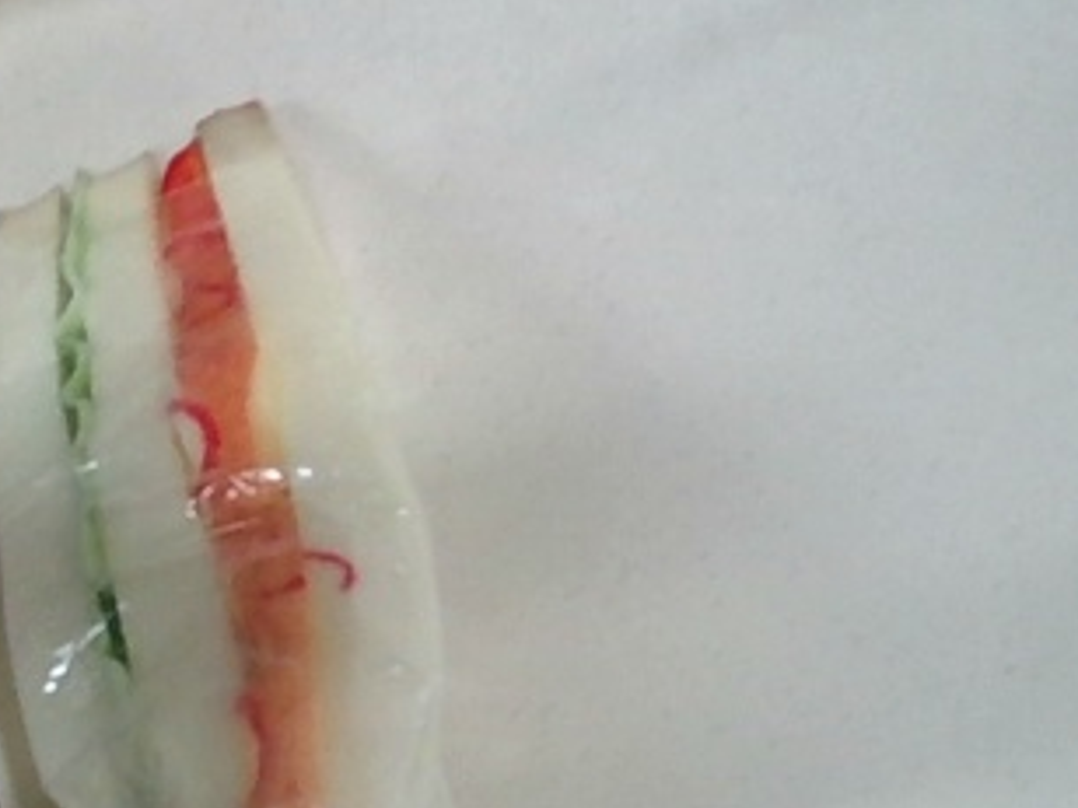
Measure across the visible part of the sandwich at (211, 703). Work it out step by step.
Real span ≈ 4.4 cm
Edges: (26, 730), (438, 671)
Span in the image = sqrt((438 - 26)^2 + (730 - 671)^2) = 416 px
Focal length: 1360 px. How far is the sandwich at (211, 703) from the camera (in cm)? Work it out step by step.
Distance = focal length * real span / span in the image = 1360 * 4.4 / 416 = 14.4 cm
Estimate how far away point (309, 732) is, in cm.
13.5
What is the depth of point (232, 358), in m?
0.144
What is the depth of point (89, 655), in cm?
14.0
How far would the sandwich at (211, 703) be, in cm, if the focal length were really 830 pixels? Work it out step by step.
Distance = focal length * real span / span in the image = 830 * 4.4 / 416 = 8.8 cm
